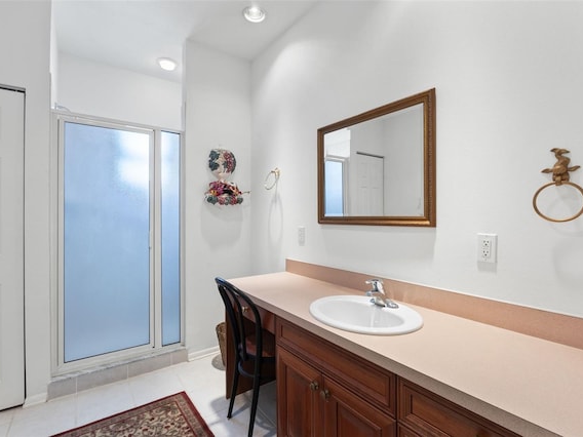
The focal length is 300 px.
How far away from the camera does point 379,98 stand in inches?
65.9

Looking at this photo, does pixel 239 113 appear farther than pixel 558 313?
Yes

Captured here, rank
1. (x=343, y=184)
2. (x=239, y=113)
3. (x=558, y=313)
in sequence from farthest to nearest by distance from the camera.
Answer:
1. (x=239, y=113)
2. (x=343, y=184)
3. (x=558, y=313)

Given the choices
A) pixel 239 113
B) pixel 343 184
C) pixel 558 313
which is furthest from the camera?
pixel 239 113

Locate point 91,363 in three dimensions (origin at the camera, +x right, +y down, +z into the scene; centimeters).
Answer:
(-153, 111, 227)

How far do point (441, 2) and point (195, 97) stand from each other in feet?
6.49

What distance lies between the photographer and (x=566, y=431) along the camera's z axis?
2.00 feet

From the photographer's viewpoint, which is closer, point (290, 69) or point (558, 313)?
point (558, 313)

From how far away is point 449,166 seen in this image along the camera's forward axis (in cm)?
135

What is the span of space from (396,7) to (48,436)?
3066 mm

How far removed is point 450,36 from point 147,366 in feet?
9.69

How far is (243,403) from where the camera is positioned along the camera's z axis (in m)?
1.99

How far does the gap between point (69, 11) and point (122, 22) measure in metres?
0.36

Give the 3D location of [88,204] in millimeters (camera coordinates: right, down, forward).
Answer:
(-1548, -106, 2268)

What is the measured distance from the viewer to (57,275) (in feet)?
7.06

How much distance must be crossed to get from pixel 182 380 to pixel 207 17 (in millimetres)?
2805

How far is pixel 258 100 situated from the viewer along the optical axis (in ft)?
9.19

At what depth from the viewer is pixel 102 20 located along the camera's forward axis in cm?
232

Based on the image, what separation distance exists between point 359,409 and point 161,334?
2048 millimetres

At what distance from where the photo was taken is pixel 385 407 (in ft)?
3.16

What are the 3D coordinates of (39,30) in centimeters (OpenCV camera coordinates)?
(-168, -126, 198)

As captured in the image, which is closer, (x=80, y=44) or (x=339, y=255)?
(x=339, y=255)

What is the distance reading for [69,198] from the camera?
2204 millimetres
